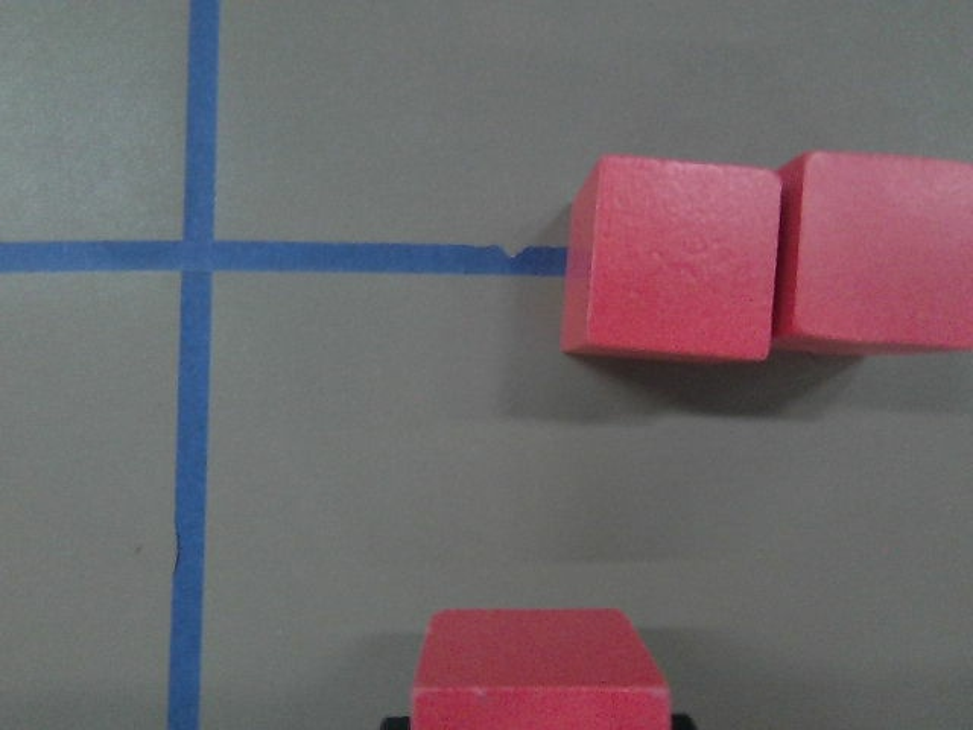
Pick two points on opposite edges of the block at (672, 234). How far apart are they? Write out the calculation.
Actual size ≈ 5.3 cm
Endpoints: (664, 358), (678, 162)
Size in the image = √((678 - 664)² + (358 - 162)²) = 196 px
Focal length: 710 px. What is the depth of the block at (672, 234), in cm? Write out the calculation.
Depth = focal length × actual size / size in the image = 710 × 5.3 / 196 = 19.2 cm
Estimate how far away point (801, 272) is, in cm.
18.9
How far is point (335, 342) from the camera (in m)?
0.236
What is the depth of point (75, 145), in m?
0.235
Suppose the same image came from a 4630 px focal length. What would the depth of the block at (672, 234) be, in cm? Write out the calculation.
Depth = focal length × actual size / size in the image = 4630 × 5.3 / 196 = 125.2 cm
